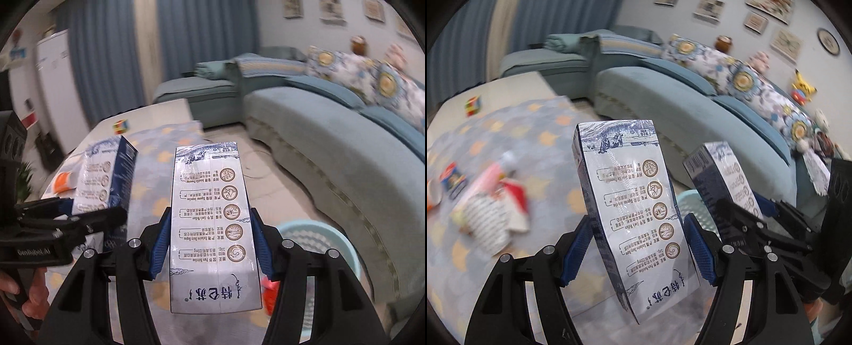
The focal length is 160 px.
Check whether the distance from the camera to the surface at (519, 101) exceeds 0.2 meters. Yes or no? yes
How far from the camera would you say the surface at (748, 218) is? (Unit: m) Somewhere near 0.111 meters.
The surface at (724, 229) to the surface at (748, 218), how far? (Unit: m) Somewhere around 0.030 meters.
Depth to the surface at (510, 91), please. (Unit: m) The depth is 0.482 meters.
